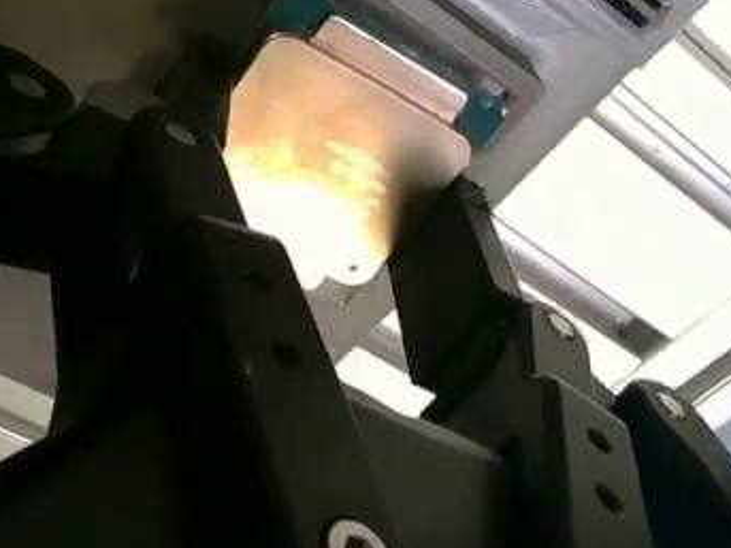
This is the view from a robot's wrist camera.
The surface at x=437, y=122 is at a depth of 14.2 centimetres.
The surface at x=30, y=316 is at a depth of 19.1 centimetres.
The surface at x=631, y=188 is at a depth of 19.3 centimetres.
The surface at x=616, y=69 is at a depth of 16.4 centimetres.
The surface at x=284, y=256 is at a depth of 9.5 centimetres.
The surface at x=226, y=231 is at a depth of 9.3 centimetres.
